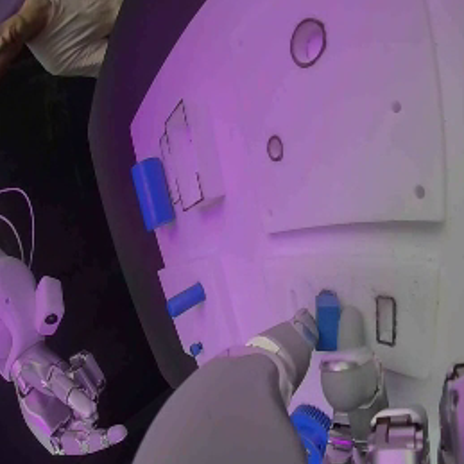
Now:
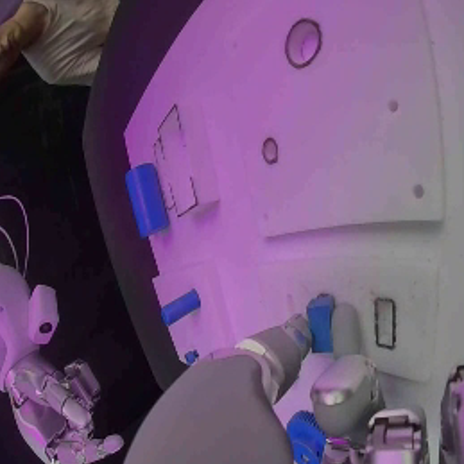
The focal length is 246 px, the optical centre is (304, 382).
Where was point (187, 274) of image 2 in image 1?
[192, 268]
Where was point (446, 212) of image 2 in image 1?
[448, 212]
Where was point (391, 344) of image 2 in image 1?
[391, 341]
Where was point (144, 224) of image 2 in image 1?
[149, 217]
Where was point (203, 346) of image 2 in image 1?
[208, 339]
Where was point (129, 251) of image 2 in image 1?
[135, 243]
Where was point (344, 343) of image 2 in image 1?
[347, 339]
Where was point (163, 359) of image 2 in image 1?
[168, 350]
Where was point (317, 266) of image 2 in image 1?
[321, 262]
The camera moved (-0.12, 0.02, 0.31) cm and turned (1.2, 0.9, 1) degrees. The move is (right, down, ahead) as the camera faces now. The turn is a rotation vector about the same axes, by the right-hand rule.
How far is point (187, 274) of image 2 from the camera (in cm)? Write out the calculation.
Same point in image 1: (192, 268)
Lens distortion: too large to triangulate
Depth by eye: about 22.5 cm
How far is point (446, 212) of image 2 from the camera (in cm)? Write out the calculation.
Same point in image 1: (448, 212)
Lens distortion: too large to triangulate
Depth by eye: about 8.6 cm
